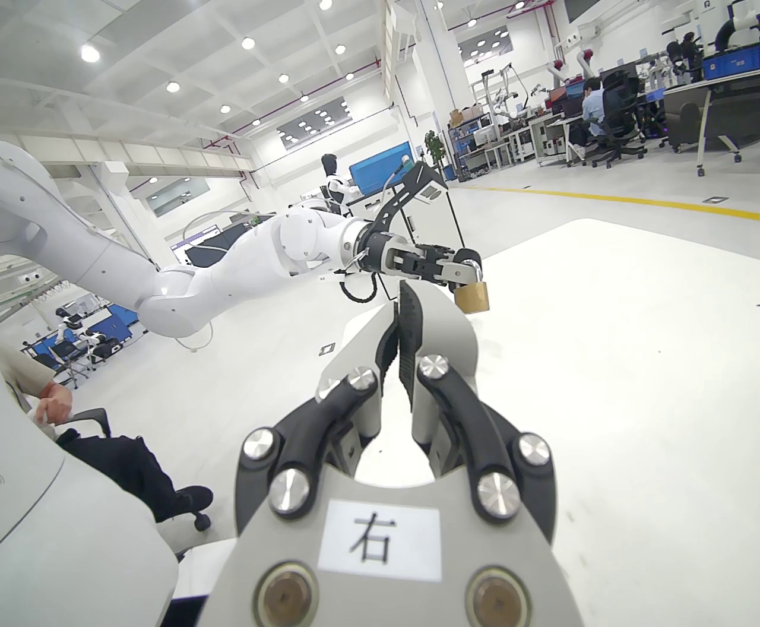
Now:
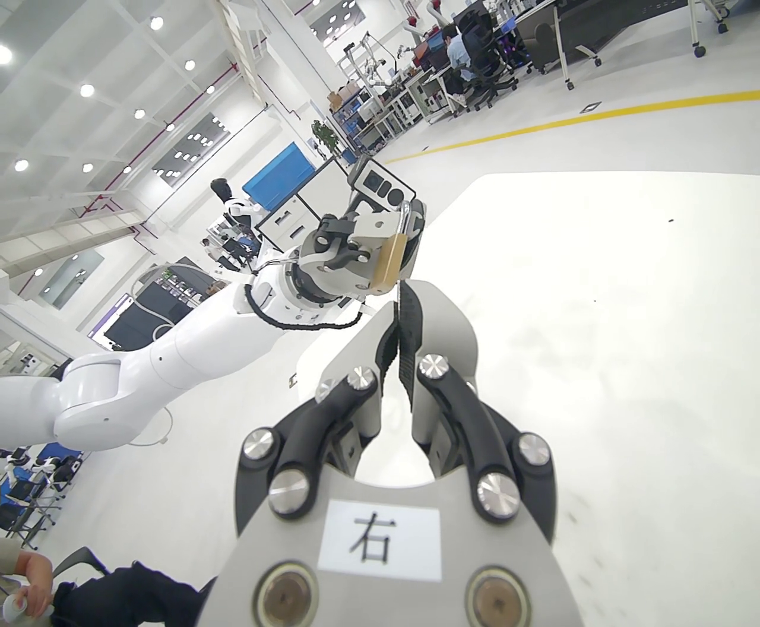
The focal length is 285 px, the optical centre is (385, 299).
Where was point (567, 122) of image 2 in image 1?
[686, 206]
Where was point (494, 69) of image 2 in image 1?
[625, 132]
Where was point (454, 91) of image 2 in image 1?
[576, 141]
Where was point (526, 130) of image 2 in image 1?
[640, 201]
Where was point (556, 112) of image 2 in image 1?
[677, 193]
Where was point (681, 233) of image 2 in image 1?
out of view
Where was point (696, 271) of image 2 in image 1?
out of view
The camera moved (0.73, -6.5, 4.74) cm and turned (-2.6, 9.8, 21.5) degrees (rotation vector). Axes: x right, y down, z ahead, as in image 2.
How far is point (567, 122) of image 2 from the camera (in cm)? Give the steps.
In image 1: (686, 206)
Lens distortion: too large to triangulate
Depth by eye ≈ 199.1 cm
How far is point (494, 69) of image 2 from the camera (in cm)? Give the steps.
In image 1: (625, 132)
Lens distortion: too large to triangulate
Depth by eye ≈ 350.1 cm
